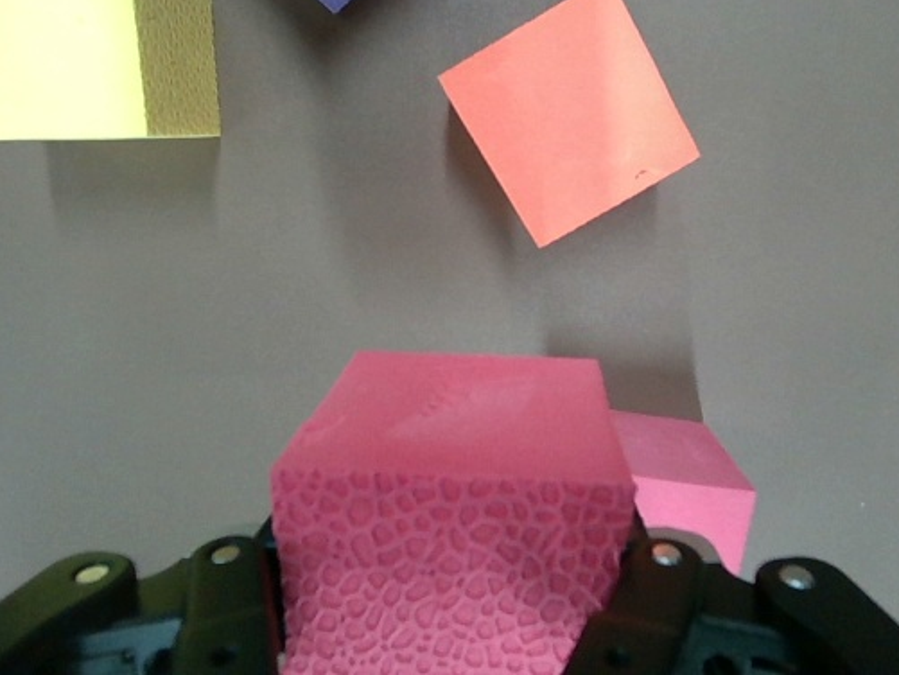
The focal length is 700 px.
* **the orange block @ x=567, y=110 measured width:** 59 millimetres
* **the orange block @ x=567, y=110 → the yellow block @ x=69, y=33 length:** 151 millimetres
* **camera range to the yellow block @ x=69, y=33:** 205 millimetres
